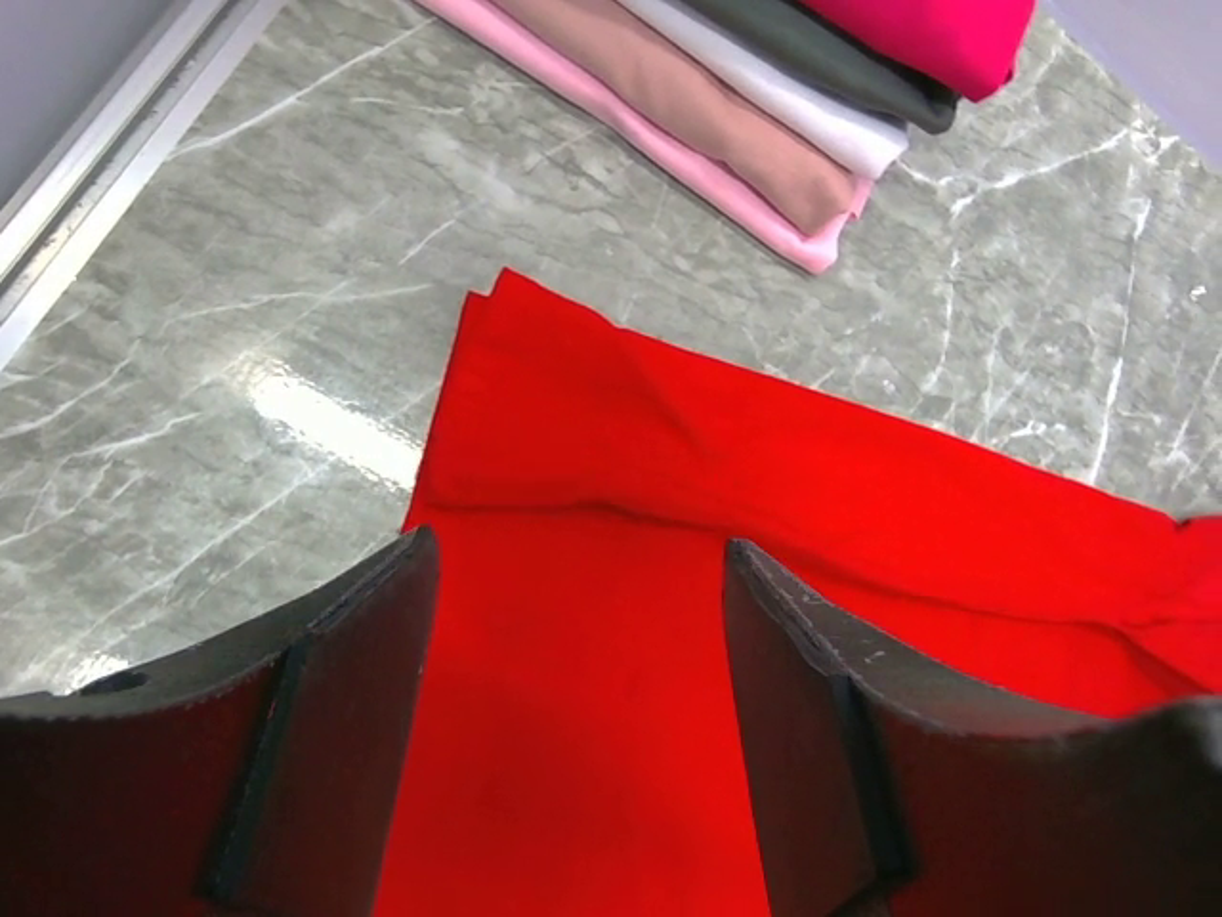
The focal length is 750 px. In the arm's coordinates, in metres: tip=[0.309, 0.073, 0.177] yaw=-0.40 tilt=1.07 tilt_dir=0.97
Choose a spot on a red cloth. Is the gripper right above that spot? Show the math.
Red cloth: at (600, 457)
Where the gripper would land: (455, 563)
Error right in the image ≈ 0.059 m
Error up in the image ≈ 0.047 m
Image right, in the arm's axes = (cos(yaw), sin(yaw)) = (cos(-0.40), sin(-0.40)) = (0.921, -0.389)
Image up, in the arm's axes = (-sin(yaw), cos(yaw)) = (0.389, 0.921)
Move = error right × image right + error up × image up = 0.059 × (0.921, -0.389) + 0.047 × (0.389, 0.921) = (0.073, 0.020) m
New position = tip + move = (0.309, 0.073) + (0.073, 0.020) = (0.382, 0.093) m
Length of the move = √(0.073² + 0.020²) = 0.076 m
Lined up (within 0.02 m)? 0.076 ≥ 0.02, so no
